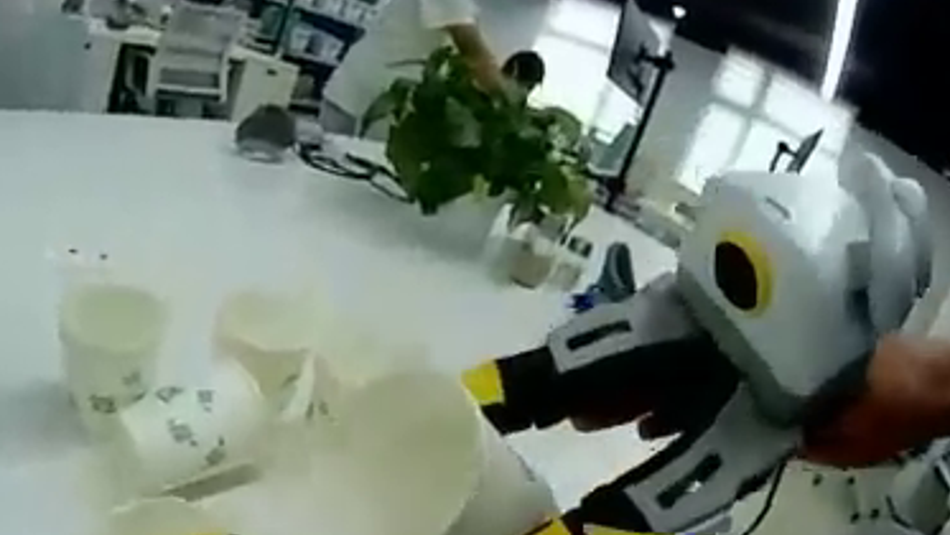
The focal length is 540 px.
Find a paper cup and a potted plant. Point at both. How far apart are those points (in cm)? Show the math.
Paper cup: pixel (110, 327), depth ≈ 29.0 cm
Potted plant: pixel (467, 141), depth ≈ 76.3 cm
Difference across the image ≈ 36.0 cm
Depth difference = 76.3 - 29.0 = 47.3 cm
Distance = √(difference across the image² + depth difference²) = √(36.0² + 47.3²) = 59.4 cm
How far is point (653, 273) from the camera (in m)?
1.35
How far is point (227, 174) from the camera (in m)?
0.85
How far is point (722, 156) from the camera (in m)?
4.70
